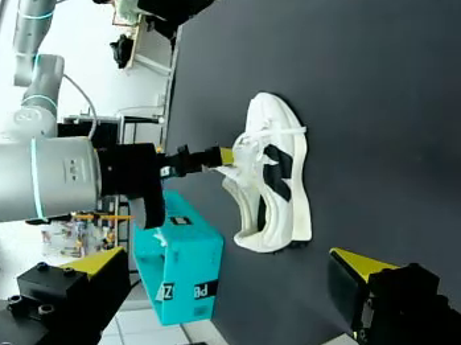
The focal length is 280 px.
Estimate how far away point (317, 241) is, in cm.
43.1
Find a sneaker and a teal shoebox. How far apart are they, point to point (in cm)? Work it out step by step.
Sneaker: pixel (262, 181), depth: about 43.6 cm
Teal shoebox: pixel (176, 254), depth: about 63.5 cm
Offset across the image: about 27.2 cm
Depth offset = 63.5 - 43.6 = 19.9 cm
Total distance = sqrt(offset across the image^2 + depth offset^2) = sqrt(27.2^2 + 19.9^2) = 33.7 cm
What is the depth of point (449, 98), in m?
0.253
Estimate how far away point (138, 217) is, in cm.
35.4
